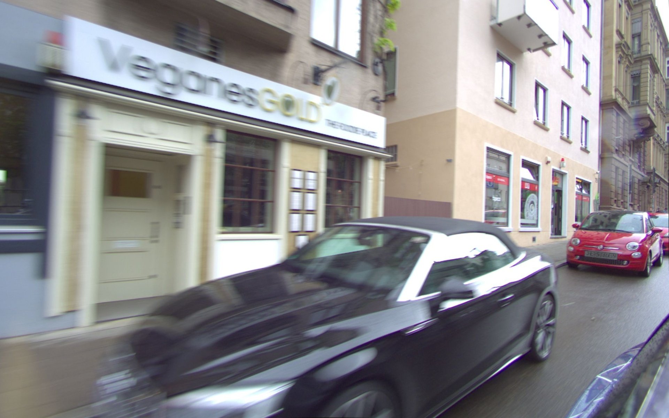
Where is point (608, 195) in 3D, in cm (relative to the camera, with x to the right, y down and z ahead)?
(1723, -55, 2143)

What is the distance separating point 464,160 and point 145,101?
317 inches

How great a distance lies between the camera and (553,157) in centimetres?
1398

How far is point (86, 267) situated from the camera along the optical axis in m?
3.99

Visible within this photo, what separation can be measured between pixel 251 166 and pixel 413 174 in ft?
20.3

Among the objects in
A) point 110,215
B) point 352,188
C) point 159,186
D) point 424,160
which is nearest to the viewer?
point 110,215

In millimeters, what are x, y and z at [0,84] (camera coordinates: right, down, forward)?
(-3382, -1188, 3544)

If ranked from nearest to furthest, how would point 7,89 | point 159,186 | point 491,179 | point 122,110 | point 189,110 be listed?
1. point 7,89
2. point 122,110
3. point 189,110
4. point 159,186
5. point 491,179

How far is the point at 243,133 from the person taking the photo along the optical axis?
545 centimetres

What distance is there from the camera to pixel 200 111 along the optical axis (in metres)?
4.74

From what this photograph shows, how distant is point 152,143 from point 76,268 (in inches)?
65.3

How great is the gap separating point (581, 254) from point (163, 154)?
9.53 metres

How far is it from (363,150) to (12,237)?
5273 millimetres

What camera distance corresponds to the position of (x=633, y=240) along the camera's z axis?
7961mm

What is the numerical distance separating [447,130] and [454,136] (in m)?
0.29

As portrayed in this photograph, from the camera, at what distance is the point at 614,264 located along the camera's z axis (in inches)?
316

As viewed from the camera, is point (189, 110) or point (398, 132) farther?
point (398, 132)

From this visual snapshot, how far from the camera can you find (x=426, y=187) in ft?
32.9

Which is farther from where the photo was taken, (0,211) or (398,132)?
(398,132)

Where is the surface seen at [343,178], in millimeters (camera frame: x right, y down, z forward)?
(268, -501, 6748)

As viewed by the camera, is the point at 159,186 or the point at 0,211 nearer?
the point at 0,211

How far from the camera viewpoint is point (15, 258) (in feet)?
11.8

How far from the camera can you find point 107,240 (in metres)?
4.93
